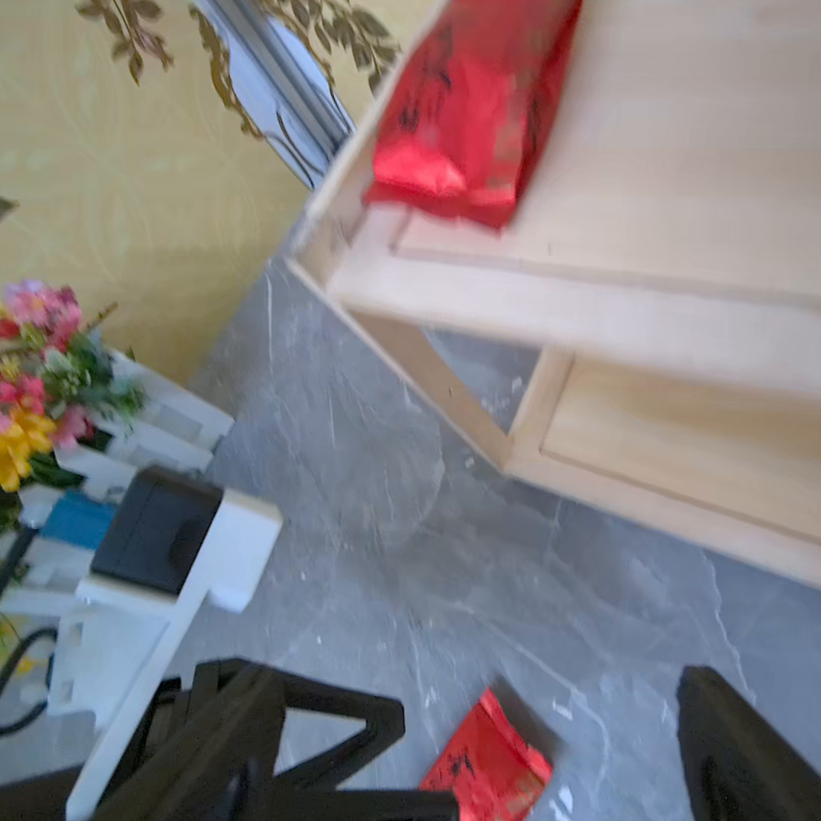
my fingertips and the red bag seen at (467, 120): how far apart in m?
0.158
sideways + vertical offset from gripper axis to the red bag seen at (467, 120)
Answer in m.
left 0.003, up 0.093
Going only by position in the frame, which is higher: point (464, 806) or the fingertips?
the fingertips
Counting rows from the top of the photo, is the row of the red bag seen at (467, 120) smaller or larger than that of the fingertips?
smaller
